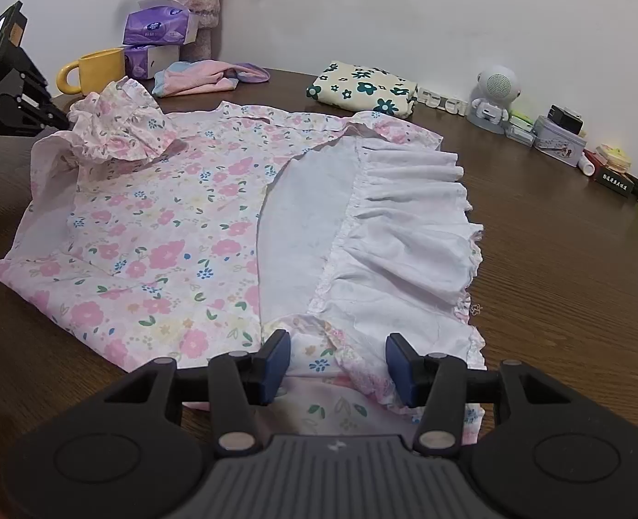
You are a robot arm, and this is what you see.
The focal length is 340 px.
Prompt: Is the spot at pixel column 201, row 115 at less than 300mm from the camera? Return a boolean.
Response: False

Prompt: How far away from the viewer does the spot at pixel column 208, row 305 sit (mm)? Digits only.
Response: 181

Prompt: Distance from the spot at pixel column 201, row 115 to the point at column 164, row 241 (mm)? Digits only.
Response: 243

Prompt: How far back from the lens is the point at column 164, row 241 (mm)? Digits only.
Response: 216

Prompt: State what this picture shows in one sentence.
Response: A black gripper is positioned at the near edge of a floral, ruffled piece of fabric lying on a dark wooden table with assorted household items at the back.

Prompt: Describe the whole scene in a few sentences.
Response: A black robotic gripper reaches over a dark wooden table where a pink floral cloth item with a white ruffled section is spread out. Behind it are a yellow mug, purple packages, folded fabrics and a small white fan-like device, along with other small items. Part of another black robotic device is visible at the upper left, and a plain pale wall is in the background.

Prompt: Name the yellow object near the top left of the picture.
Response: A mug

